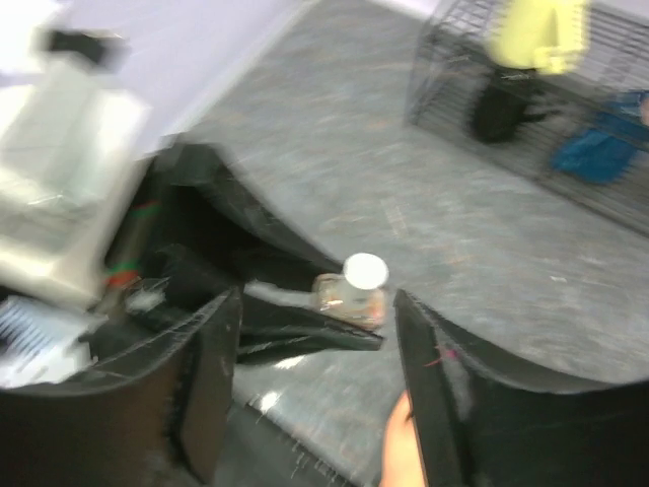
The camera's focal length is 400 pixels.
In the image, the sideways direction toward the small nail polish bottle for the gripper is right.
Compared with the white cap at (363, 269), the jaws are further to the left in the image.
